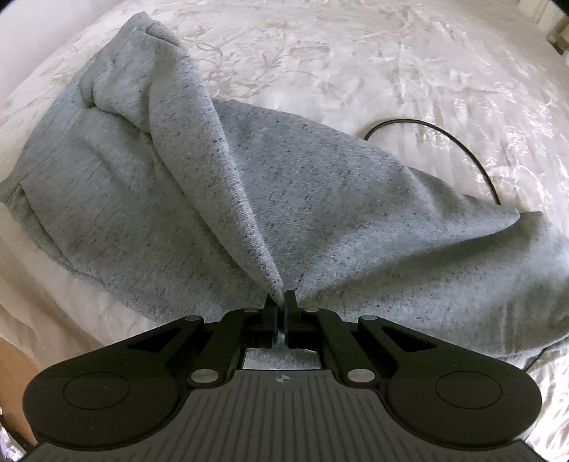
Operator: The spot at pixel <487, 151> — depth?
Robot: about 24.1 centimeters
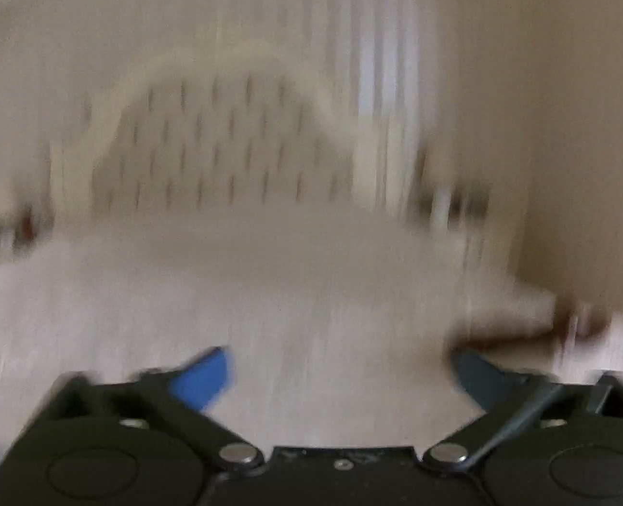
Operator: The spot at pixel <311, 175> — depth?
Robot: about 174.0 centimeters
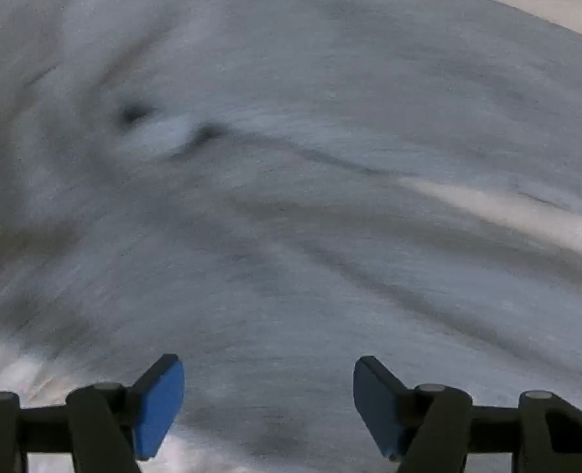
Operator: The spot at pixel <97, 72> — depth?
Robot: about 29.8 centimeters
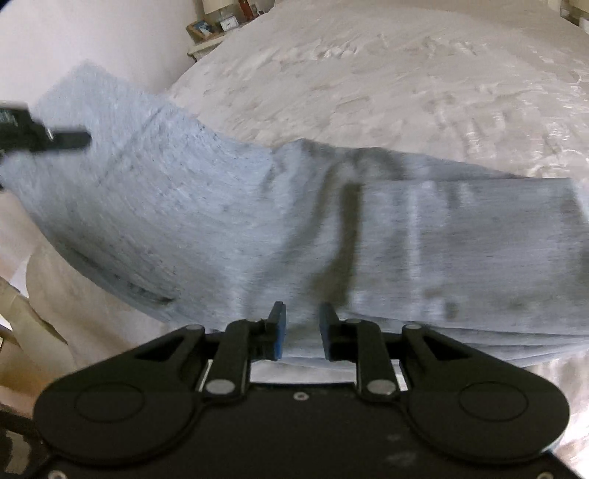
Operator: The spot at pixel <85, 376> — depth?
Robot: about 4.9 centimeters
